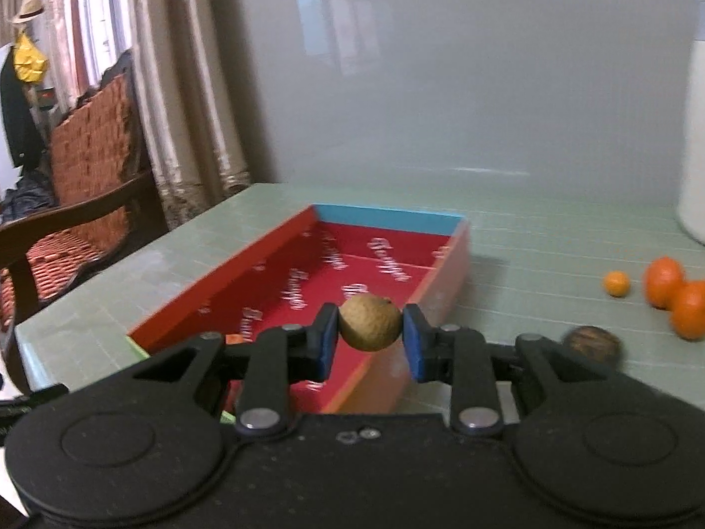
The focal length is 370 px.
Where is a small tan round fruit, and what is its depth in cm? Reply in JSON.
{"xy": [370, 322], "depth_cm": 11.9}
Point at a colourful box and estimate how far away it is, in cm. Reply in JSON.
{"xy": [299, 254], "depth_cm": 36.5}
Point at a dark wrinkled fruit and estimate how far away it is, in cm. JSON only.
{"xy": [592, 344], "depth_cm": 18.7}
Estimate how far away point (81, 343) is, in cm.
28.9
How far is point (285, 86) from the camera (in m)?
0.639
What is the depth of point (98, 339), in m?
0.295
